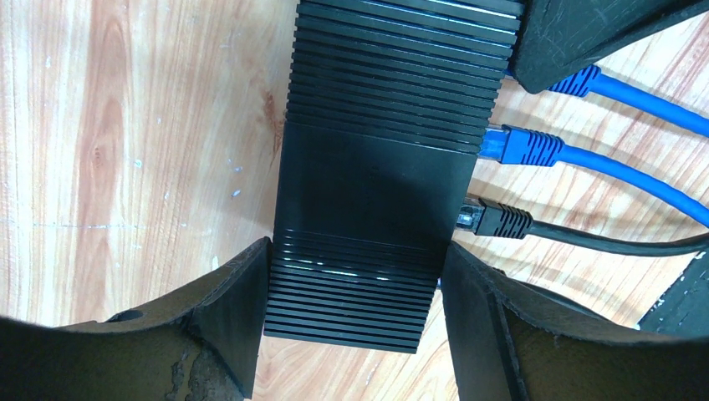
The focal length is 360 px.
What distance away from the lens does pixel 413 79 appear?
110mm

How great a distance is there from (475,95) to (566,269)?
10.8cm

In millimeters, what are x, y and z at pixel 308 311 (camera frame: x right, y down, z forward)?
(-21, 42, 141)

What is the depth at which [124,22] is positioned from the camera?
0.411 feet

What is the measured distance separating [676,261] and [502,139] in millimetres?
121

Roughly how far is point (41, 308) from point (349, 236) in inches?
6.35

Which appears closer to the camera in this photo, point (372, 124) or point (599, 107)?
point (372, 124)

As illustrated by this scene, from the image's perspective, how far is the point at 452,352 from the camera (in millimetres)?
125

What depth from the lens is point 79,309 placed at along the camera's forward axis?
0.570 feet

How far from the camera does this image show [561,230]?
15.1 centimetres

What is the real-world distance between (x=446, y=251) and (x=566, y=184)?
6.5 centimetres

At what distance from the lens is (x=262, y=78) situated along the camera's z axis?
0.134 m

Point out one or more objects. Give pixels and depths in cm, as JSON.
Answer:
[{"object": "black plug", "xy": [497, 220], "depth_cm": 14.2}, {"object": "black ribbed switch", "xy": [367, 184], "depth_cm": 12.3}, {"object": "blue plug", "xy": [522, 146], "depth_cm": 12.9}]

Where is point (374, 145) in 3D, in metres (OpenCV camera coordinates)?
(0.004, -0.019, 0.118)

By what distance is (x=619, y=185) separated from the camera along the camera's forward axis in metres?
0.155

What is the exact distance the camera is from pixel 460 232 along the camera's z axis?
0.162 meters

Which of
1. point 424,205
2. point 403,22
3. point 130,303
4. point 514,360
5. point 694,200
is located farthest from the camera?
point 130,303

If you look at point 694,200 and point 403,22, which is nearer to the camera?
point 403,22
